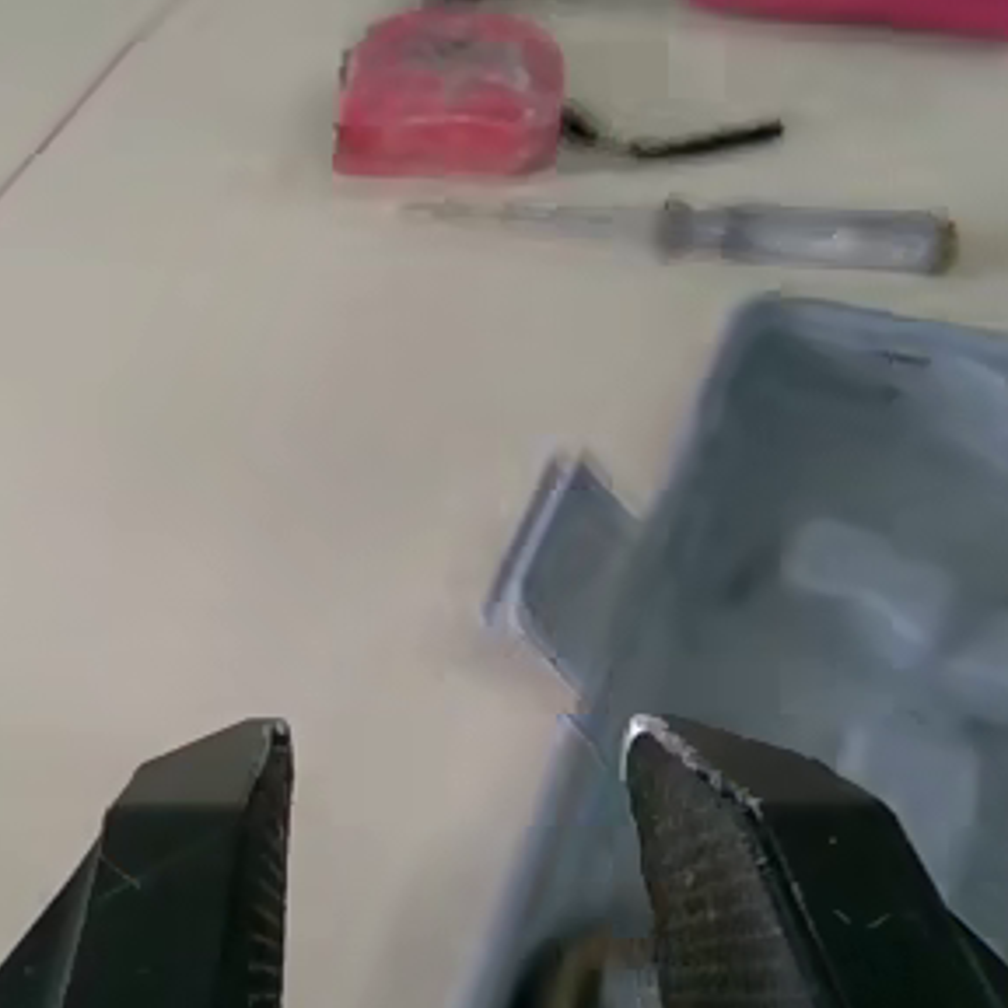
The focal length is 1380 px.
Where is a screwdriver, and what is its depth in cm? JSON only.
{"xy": [897, 239], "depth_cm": 32.0}
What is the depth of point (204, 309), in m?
0.315
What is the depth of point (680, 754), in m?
0.090
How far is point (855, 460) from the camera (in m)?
0.276
